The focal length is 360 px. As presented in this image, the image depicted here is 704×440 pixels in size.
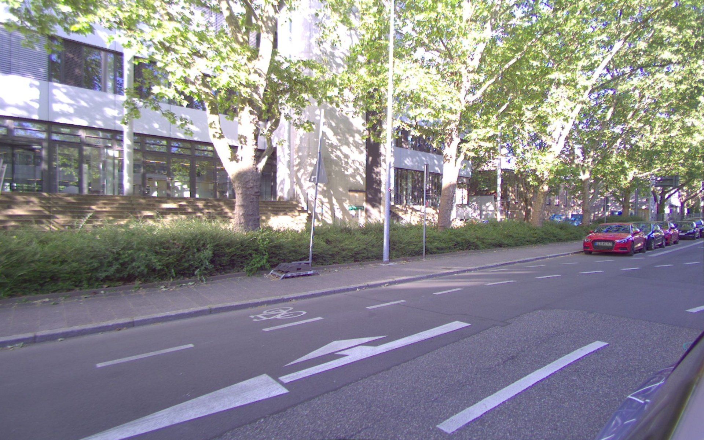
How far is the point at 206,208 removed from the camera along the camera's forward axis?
51.6 feet

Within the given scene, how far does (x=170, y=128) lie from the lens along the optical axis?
19393 millimetres

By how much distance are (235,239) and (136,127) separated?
44.6 feet

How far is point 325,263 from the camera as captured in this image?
1022 cm

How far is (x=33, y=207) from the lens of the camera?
39.7 feet

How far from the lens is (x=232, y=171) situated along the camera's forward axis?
936cm

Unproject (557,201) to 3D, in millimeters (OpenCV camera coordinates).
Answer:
(34148, -2225, 59187)

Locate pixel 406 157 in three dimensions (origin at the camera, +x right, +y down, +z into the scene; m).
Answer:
(5.13, -4.83, 31.58)

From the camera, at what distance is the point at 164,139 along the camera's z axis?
65.4 feet

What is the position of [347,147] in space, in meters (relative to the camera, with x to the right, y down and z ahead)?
(-0.02, -3.80, 20.98)

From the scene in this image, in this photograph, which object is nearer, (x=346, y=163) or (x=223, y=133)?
(x=223, y=133)

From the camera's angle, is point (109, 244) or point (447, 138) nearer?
point (109, 244)

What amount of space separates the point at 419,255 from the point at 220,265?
6.86 meters

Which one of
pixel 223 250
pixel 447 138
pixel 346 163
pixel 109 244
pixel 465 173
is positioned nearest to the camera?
pixel 109 244

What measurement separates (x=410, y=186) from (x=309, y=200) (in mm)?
15761

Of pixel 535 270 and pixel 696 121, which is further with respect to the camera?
pixel 696 121

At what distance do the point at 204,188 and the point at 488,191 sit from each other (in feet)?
131

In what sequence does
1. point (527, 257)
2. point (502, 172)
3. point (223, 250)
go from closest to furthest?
point (223, 250)
point (527, 257)
point (502, 172)

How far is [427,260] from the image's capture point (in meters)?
11.9

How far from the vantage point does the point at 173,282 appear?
7542mm

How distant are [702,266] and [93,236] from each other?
16769 mm

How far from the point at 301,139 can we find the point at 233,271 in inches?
505

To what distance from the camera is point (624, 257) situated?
47.0 feet
